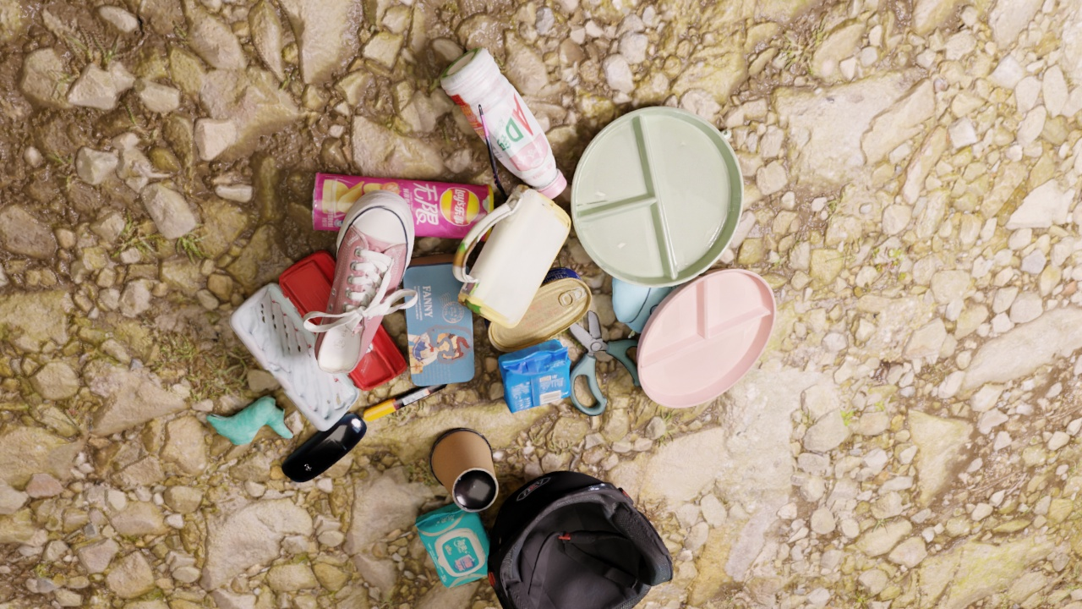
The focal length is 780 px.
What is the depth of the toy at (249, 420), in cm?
103.7
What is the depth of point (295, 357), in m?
0.963
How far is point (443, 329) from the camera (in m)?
0.979
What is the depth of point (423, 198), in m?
0.906
